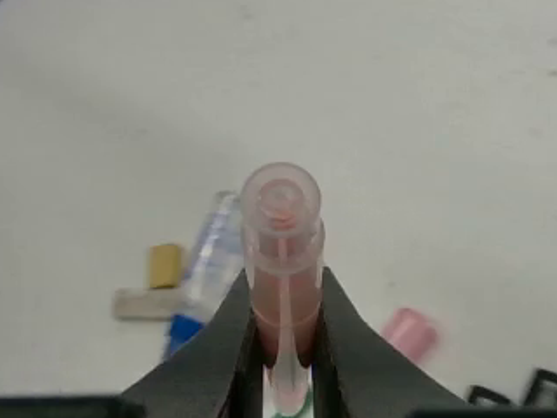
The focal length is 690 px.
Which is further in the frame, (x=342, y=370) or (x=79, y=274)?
(x=79, y=274)

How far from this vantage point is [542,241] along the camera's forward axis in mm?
414

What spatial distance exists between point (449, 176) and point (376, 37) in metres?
0.139

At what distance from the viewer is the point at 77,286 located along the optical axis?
0.530 m

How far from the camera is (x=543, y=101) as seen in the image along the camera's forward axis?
0.452 m

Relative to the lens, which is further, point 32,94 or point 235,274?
point 32,94

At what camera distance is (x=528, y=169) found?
43.7 centimetres

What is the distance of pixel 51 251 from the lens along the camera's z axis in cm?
55.4

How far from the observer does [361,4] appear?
547mm

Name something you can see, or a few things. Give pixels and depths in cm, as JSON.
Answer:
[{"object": "thin pink-red pen", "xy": [284, 255], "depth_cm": 10.2}, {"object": "blue-tipped pen", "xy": [206, 281], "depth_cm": 46.2}]

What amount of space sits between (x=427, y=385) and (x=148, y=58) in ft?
1.847

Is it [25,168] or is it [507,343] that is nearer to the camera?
[507,343]

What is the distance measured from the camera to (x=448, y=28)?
50.6 cm

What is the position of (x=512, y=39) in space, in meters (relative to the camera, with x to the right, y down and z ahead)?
(0.168, -0.122, 0.481)

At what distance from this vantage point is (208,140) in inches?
21.44

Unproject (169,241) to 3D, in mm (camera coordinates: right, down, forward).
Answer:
(-81, 24, 516)

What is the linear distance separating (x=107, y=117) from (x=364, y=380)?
543mm

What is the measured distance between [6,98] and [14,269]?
0.191m
